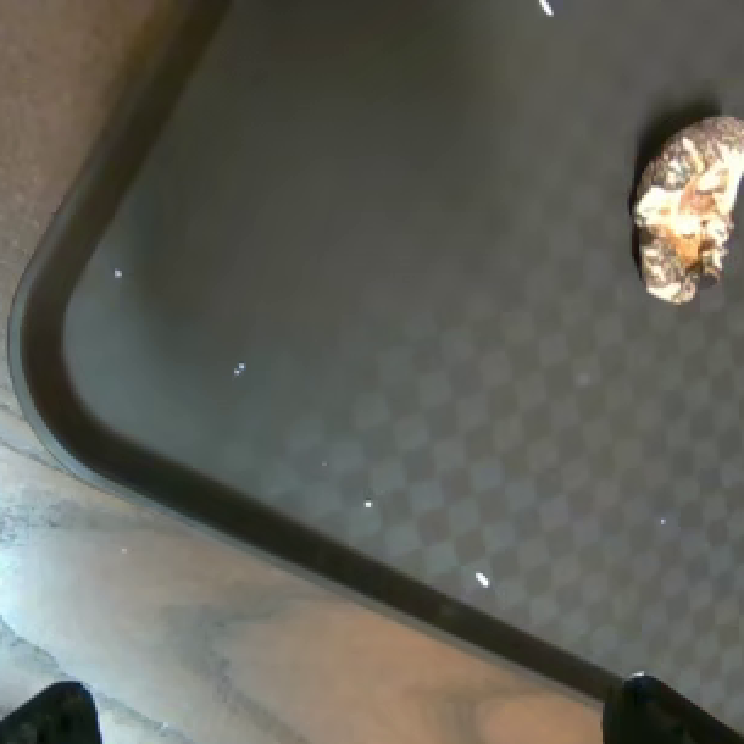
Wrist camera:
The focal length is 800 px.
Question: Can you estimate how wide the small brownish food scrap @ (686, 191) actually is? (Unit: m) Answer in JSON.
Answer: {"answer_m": 0.036}

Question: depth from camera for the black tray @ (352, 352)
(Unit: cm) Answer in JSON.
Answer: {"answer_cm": 27.1}

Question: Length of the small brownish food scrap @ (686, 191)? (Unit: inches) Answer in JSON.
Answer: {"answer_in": 2.5}

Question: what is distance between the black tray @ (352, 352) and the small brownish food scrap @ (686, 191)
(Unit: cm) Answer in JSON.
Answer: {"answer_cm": 13.2}

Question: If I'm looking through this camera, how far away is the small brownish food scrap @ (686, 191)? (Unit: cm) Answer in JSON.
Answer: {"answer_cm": 27.9}

